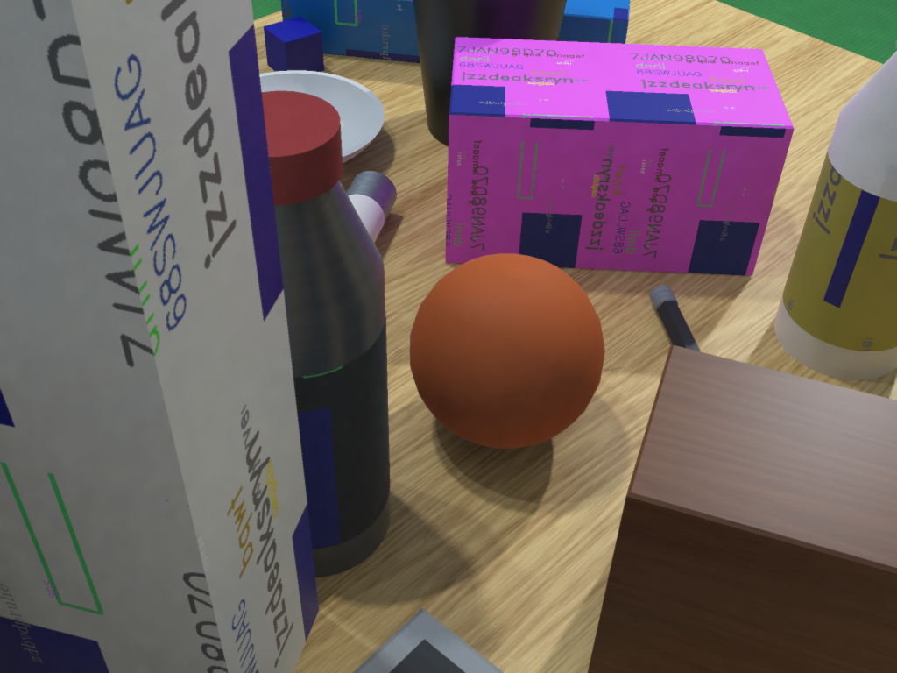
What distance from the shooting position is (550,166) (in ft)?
1.332

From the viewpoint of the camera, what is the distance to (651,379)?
1.284ft

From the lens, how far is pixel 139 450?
19.0 centimetres

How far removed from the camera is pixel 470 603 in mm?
316

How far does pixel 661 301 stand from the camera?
0.413m

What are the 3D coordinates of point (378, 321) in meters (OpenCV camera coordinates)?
(-0.018, -0.004, 0.272)

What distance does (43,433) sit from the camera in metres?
0.194

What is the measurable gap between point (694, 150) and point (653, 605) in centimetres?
20.0

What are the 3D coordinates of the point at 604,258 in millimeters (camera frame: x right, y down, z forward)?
(66, -33, 435)

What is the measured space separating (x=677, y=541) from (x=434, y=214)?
25.4 centimetres

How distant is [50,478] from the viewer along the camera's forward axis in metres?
0.203

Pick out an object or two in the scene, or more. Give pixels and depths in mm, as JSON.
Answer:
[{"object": "box", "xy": [613, 154], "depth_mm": 401}]

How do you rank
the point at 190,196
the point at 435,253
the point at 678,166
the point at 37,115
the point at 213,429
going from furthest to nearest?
the point at 435,253 → the point at 678,166 → the point at 213,429 → the point at 190,196 → the point at 37,115

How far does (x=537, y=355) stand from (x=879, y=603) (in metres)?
0.124

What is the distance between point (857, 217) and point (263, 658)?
9.49 inches

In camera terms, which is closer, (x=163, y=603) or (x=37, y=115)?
(x=37, y=115)

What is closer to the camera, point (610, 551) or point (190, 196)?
point (190, 196)

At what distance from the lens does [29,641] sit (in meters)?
0.255
